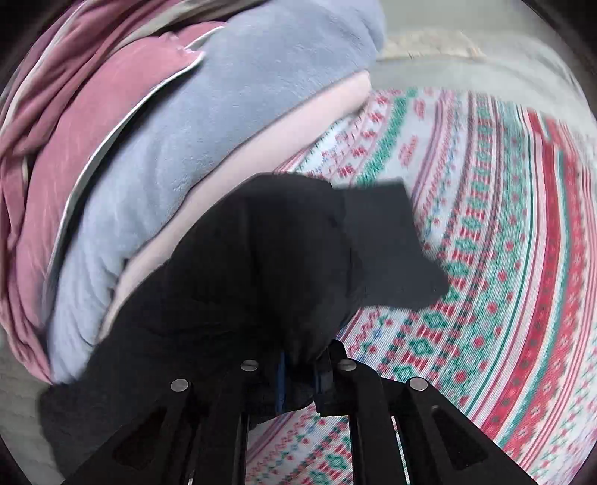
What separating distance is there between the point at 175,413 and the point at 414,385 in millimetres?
81

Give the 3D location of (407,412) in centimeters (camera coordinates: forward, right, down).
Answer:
(5.9, 3.6, 5.2)

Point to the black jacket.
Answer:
(283, 268)

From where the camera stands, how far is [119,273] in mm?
248

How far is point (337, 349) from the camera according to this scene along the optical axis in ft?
0.314

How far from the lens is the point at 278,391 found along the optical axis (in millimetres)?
74

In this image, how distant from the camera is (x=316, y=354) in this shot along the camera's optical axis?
0.094 m

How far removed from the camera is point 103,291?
9.49 inches

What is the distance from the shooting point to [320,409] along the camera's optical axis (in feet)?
0.226

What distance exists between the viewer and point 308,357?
0.308 feet

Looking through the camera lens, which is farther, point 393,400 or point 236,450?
point 393,400

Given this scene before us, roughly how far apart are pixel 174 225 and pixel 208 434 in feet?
0.828

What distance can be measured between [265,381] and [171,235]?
9.38 inches

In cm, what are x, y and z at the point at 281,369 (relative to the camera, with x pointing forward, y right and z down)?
(8.4, -0.7, 4.4)

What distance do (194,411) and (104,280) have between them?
29.6 cm

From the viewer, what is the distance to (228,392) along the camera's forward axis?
6.5cm
